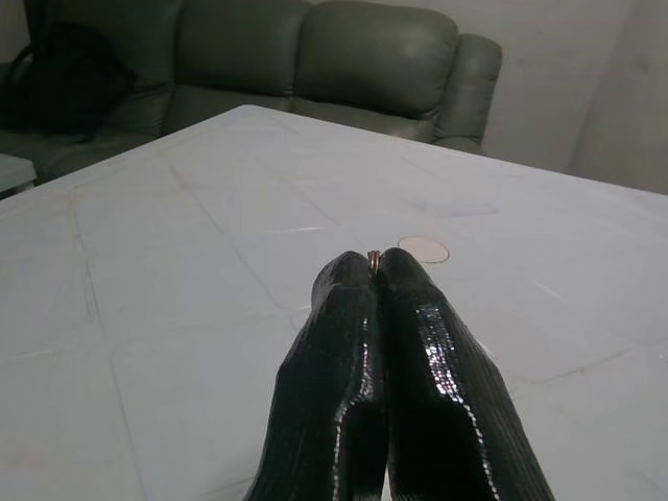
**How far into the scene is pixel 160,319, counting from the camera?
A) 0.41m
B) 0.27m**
B)

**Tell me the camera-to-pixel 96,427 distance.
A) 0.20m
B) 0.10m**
A)

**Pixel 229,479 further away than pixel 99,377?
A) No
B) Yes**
A)

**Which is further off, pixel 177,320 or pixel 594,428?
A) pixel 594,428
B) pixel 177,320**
B)

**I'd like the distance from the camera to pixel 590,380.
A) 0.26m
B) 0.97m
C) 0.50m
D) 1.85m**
A)

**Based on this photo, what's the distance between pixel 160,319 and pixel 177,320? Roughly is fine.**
0.01m

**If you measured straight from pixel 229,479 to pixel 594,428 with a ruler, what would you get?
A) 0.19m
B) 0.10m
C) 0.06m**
A)

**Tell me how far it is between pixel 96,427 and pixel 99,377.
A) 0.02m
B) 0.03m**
B)

